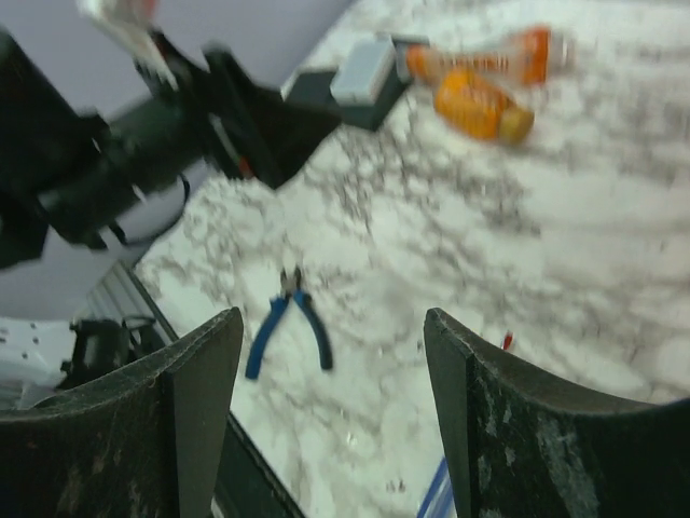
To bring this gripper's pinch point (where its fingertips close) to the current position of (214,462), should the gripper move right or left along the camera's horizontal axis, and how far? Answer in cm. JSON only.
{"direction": "left", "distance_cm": 3.2}

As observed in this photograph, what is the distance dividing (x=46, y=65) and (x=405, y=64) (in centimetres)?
49.6

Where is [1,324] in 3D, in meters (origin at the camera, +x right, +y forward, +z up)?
(-0.361, 0.435, -0.065)

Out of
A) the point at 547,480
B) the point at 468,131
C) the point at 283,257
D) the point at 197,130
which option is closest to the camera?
the point at 547,480

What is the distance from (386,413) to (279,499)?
0.150 m

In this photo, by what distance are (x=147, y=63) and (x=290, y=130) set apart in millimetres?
99

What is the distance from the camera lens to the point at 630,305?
0.375 meters

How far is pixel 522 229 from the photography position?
1.485ft

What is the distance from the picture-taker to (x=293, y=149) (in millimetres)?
309

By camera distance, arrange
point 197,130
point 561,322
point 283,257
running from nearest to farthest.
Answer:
point 197,130, point 561,322, point 283,257

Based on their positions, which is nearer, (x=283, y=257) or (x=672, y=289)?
(x=672, y=289)

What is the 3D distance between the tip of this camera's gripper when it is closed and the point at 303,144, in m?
0.199

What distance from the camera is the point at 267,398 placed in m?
0.510

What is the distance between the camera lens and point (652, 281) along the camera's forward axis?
14.78 inches

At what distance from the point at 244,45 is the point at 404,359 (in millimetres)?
619

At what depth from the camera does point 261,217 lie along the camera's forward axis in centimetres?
65.2

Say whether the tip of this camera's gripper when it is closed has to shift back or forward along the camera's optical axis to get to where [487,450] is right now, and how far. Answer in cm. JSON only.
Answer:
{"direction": "back", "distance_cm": 6.7}

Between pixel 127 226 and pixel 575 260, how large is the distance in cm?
71.7

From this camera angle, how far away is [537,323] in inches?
15.98

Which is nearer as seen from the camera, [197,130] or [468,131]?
[197,130]

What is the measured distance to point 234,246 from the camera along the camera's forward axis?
0.653 m

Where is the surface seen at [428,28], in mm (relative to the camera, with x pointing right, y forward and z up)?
(126, 660, 368)

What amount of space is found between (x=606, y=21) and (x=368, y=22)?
385mm

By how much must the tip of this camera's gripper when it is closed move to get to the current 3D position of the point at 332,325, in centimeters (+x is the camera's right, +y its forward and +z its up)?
(-1.3, 36.1, -5.7)

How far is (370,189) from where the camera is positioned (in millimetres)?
574

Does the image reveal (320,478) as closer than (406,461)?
No

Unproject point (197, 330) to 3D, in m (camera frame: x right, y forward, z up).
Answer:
(-0.044, 0.123, -0.020)
